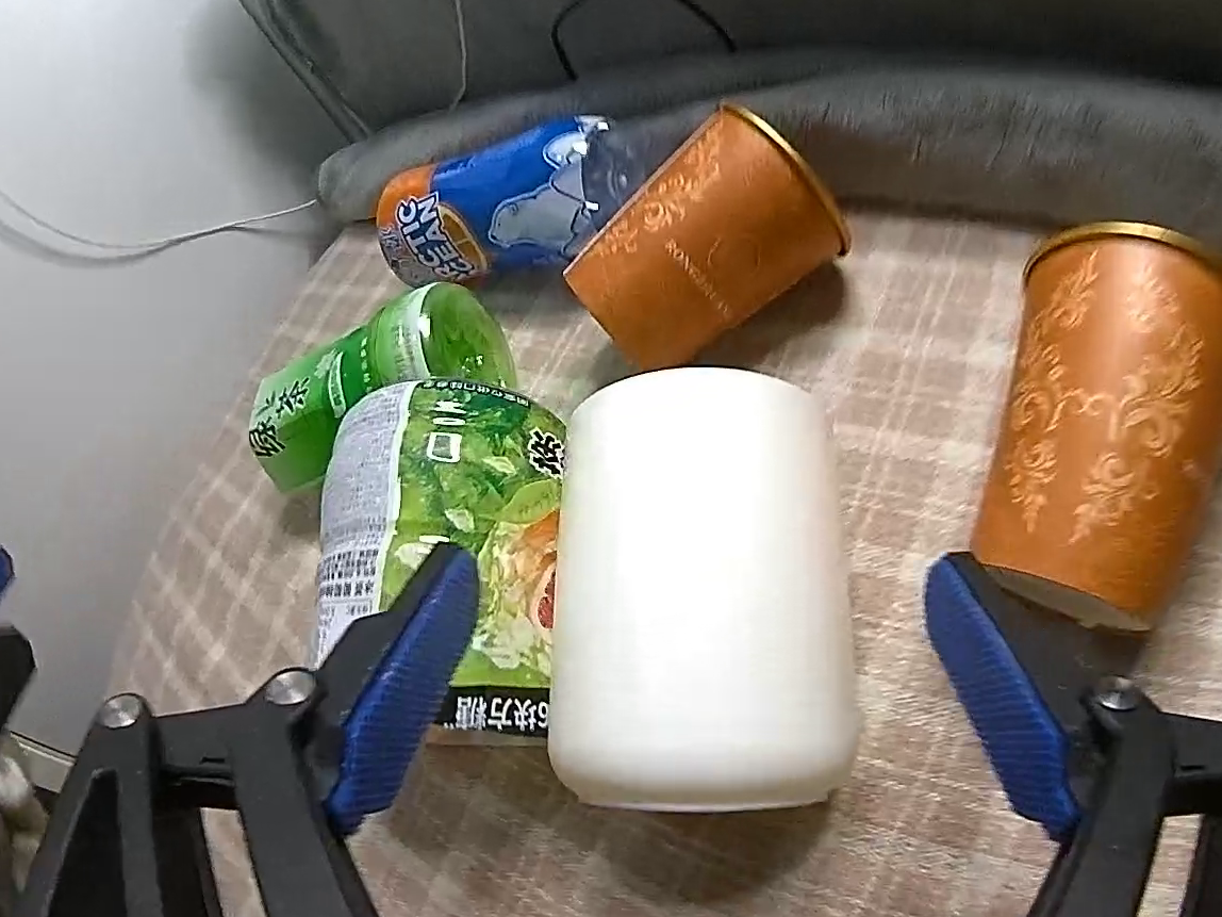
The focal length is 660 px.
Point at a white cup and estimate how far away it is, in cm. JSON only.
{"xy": [706, 676], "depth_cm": 11.7}
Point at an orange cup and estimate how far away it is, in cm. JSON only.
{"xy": [1138, 340], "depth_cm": 12.3}
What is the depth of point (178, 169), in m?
0.372
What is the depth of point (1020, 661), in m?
0.077
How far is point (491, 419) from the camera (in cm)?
17.6
